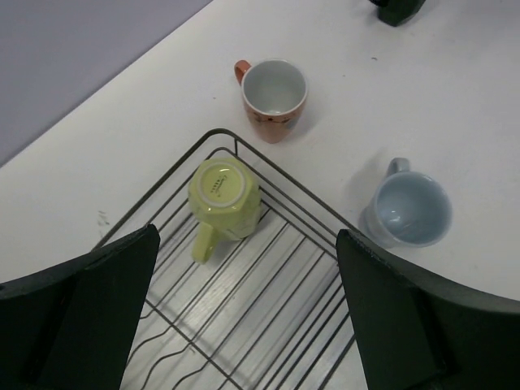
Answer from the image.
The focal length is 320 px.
Which side of the frame, left or right, would you cut away to lose the light blue mug at 407,213 while keeping the pale yellow mug at 223,188? Answer: right
To approach the light blue mug at 407,213 from the side facing the pale yellow mug at 223,188, do I come in from the left or right, in the camera view? Answer: left
